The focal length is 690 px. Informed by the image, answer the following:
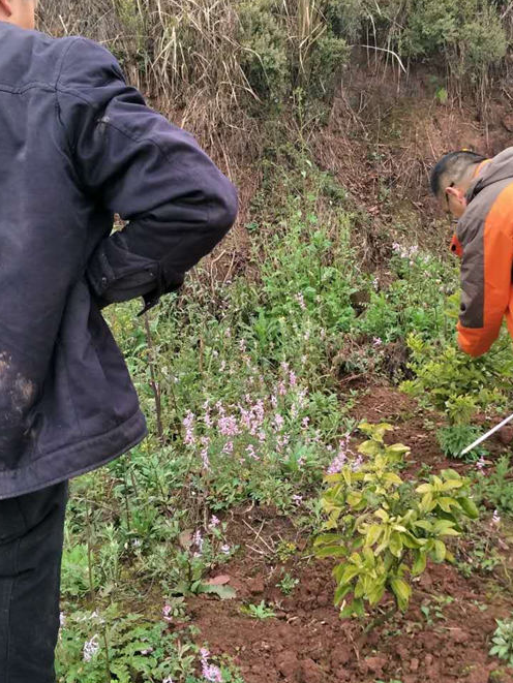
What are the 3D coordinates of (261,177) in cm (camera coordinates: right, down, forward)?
(5, -152, 642)

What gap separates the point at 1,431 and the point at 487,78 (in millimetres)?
7077

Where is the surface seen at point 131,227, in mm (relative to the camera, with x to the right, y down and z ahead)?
(-315, -288, 1765)

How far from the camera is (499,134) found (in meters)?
7.20

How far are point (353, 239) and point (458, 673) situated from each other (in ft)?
13.8

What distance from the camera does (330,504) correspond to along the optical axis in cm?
258

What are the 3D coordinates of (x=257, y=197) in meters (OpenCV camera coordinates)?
(0.01, -1.31, 6.30)

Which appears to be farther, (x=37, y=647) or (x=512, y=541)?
(x=512, y=541)

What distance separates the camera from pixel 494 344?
4064 mm

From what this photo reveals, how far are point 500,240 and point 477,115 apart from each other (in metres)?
4.91

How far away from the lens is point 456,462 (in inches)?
152

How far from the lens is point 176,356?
486cm

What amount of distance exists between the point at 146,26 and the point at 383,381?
4.16 metres

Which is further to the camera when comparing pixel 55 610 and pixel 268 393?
pixel 268 393

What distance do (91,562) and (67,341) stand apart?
6.11 feet

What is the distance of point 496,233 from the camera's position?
116 inches

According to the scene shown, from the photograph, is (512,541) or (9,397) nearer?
(9,397)

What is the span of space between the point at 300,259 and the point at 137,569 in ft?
9.90

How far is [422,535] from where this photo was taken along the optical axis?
2.69 meters

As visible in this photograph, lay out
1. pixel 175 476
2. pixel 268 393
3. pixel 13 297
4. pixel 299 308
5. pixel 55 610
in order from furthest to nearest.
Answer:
pixel 299 308 → pixel 268 393 → pixel 175 476 → pixel 55 610 → pixel 13 297

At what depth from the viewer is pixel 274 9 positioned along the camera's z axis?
6.79 m

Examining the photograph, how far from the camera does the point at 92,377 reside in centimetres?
171

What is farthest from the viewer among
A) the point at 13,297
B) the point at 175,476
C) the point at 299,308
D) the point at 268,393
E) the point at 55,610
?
the point at 299,308
